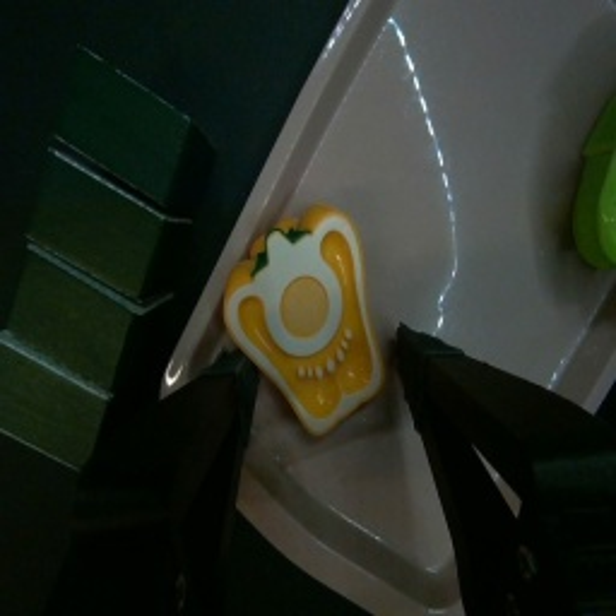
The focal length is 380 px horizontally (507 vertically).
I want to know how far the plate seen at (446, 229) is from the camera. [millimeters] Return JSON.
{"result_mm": 143}

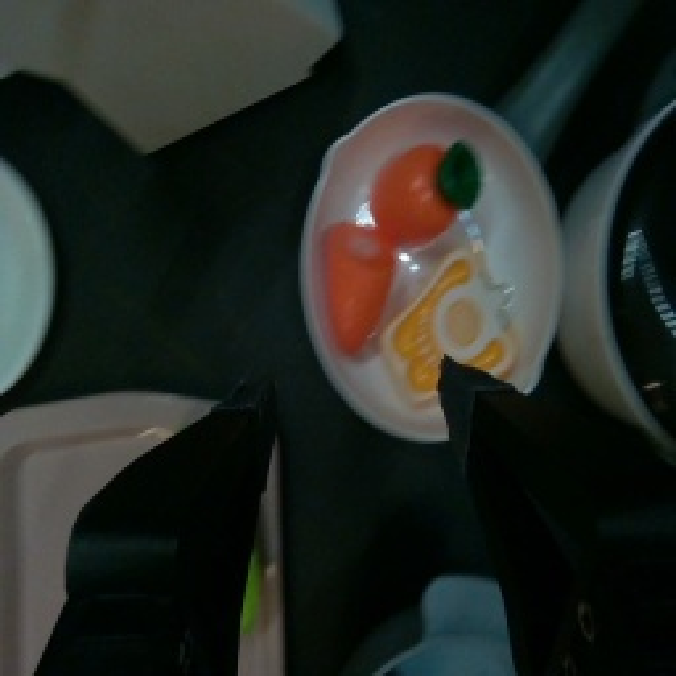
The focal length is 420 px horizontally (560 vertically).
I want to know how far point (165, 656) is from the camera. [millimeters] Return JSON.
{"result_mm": 65}

